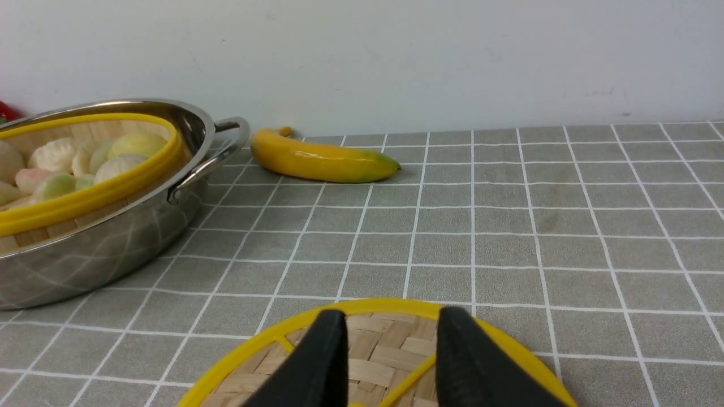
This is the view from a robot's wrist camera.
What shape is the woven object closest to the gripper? It is round.
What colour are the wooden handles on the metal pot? The visible handle on the pot is not wooden; it is shiny silver metal.
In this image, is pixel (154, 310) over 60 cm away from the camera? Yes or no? no
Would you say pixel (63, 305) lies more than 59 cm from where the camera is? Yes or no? no
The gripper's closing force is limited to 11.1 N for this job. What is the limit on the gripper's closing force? The closing force is limited to 11.1 N.
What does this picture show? A grey surface with a grid of white lines holds a metal pot with a yellow-rimmed basket of pale items, a yellow banana-like object and another yellow-rimmed woven piece, with dark gripper fingers at the bottom edge.
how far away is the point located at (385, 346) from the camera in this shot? 28.8 cm
